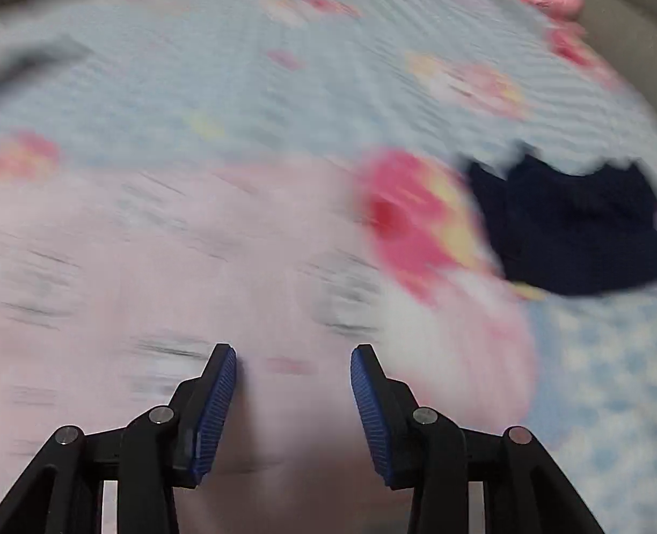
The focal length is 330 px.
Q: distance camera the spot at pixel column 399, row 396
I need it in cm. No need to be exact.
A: 9cm
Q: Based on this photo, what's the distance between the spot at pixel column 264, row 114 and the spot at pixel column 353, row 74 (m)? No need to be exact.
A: 0.14m
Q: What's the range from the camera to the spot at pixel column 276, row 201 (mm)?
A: 190mm
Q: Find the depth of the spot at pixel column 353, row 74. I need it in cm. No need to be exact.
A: 31cm
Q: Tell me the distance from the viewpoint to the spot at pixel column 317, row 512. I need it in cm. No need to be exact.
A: 10cm
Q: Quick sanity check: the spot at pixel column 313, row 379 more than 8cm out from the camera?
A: yep
